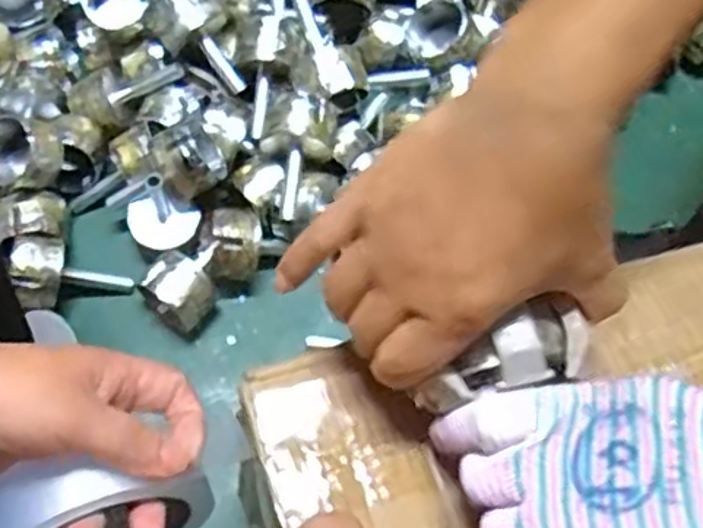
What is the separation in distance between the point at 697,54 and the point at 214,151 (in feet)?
1.548

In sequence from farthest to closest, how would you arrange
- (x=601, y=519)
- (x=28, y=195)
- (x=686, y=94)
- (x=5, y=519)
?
(x=686, y=94) > (x=28, y=195) > (x=5, y=519) > (x=601, y=519)

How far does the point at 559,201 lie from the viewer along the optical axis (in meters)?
0.287

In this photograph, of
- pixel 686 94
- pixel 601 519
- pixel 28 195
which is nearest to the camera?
pixel 601 519

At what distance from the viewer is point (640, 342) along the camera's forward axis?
40.8cm

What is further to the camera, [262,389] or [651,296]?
[651,296]

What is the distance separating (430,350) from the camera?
1.034 feet

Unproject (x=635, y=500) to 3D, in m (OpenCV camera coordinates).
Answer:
(0.096, 0.081, 0.308)

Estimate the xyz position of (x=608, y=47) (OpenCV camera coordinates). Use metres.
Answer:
(0.082, -0.070, 0.272)

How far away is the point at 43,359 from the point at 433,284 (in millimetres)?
166

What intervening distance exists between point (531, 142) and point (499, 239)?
3.5 cm

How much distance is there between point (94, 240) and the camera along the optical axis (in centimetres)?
71.8

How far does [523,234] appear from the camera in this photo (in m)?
0.291

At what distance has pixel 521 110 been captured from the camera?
283mm

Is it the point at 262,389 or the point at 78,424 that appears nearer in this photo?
the point at 78,424

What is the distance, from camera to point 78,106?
0.711 metres

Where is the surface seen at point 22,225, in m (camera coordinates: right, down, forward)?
(-0.276, -0.031, 0.651)

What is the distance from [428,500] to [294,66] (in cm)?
43.5

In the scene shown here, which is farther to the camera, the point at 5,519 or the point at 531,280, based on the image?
the point at 5,519

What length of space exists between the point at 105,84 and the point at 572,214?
55.4 cm

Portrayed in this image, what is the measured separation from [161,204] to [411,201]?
419 millimetres

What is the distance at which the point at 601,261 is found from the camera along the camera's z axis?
12.28 inches

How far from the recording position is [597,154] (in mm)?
282
